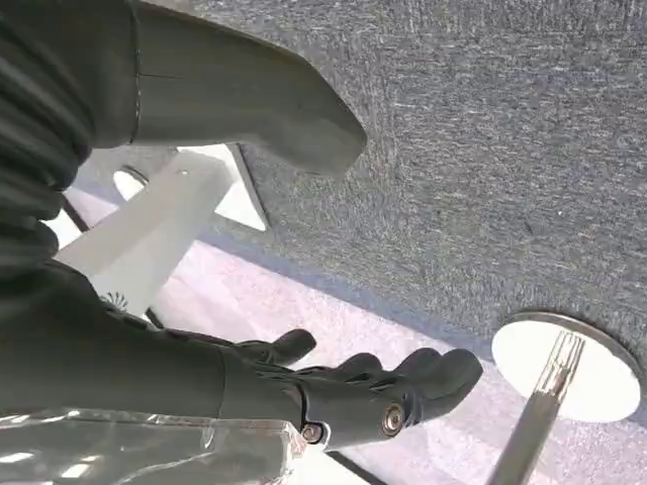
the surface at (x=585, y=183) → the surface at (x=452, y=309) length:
52 cm
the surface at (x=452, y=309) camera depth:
111 cm
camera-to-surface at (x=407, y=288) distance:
116 cm
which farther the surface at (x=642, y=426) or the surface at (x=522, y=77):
the surface at (x=642, y=426)
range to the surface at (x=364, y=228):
110 cm
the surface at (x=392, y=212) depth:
100 cm
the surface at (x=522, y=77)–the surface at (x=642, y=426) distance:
89 cm
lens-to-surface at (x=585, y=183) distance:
67 cm
